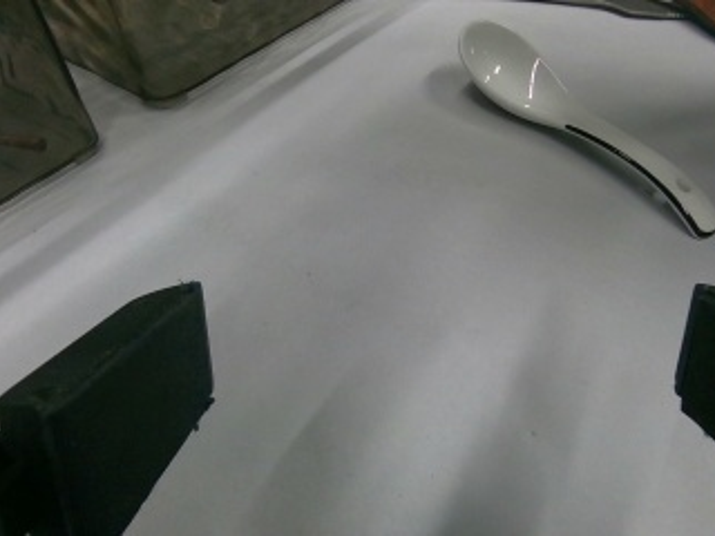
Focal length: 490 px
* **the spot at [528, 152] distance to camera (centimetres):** 19.8
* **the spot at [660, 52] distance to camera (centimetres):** 25.8
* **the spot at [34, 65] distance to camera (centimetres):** 15.6
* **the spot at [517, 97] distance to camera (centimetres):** 20.3
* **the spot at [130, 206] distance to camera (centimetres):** 17.1
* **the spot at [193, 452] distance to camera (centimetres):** 12.3
